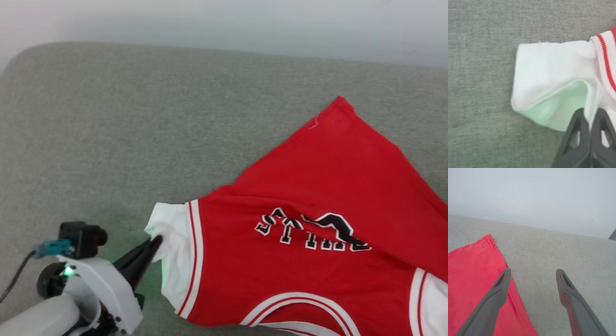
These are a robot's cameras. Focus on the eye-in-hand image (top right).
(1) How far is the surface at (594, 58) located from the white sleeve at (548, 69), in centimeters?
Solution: About 3.1 cm apart.
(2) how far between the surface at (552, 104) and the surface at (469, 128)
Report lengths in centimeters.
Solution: roughly 4.4 cm
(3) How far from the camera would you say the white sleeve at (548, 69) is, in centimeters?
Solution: Around 14.8 cm.
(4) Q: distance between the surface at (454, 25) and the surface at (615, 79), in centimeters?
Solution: I'd say 10.1 cm.
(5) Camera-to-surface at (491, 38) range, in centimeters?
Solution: Roughly 15.9 cm from the viewpoint.
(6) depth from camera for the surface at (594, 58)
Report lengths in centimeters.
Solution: Estimated at 15.3 cm.
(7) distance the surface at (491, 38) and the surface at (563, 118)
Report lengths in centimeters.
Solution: Looks like 6.7 cm.
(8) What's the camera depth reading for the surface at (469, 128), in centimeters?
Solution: The depth is 13.8 cm.
